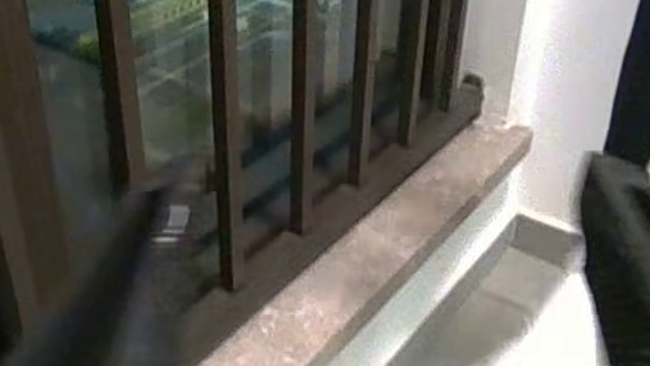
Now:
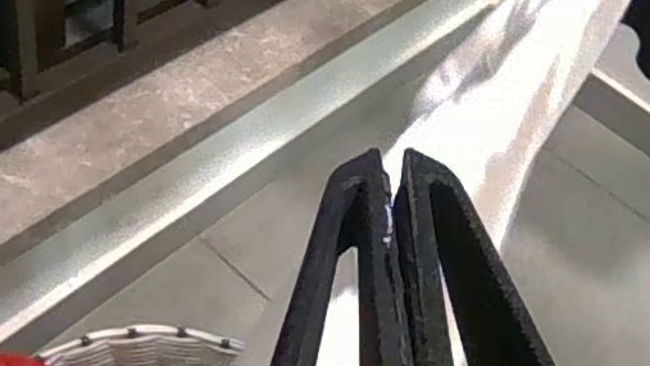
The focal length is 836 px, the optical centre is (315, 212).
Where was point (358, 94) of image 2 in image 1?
[408, 340]
